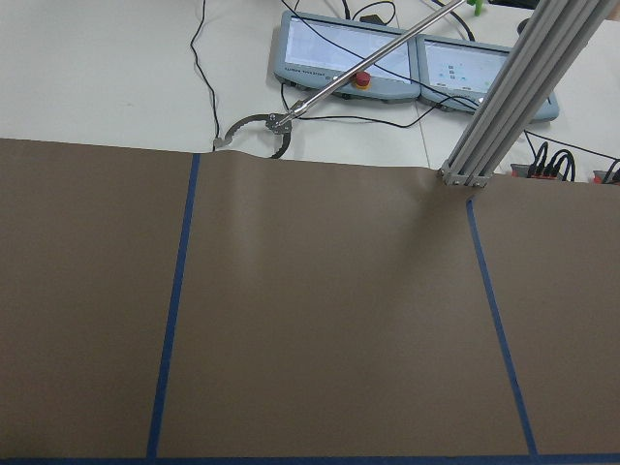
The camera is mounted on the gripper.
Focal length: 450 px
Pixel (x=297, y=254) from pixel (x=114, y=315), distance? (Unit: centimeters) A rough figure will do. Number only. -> 23
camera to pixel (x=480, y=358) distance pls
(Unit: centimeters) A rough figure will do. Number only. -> 54
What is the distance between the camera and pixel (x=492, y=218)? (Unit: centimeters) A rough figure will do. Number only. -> 66
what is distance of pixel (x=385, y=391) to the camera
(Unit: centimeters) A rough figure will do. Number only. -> 50
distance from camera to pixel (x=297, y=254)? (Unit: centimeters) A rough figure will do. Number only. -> 58
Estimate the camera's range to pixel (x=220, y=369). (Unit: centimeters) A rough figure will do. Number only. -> 49
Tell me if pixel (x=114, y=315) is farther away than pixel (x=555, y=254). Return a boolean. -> False
